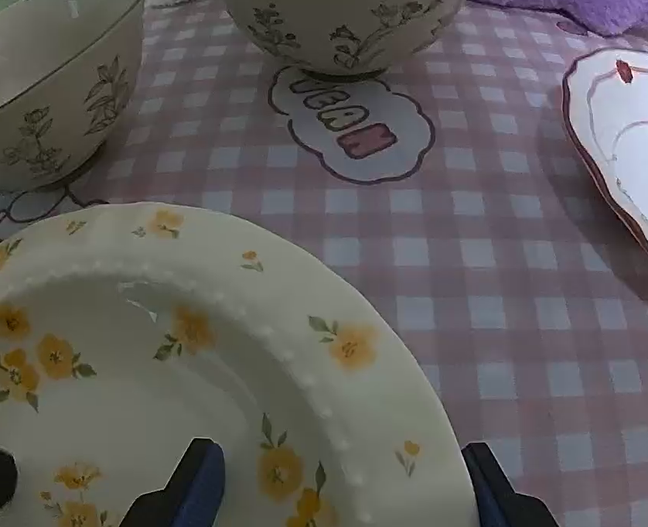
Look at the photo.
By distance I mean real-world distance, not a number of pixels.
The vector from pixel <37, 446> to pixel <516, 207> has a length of 7.5 inches.
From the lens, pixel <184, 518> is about 3.1 inches away.
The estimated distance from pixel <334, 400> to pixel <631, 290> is 4.9 inches.
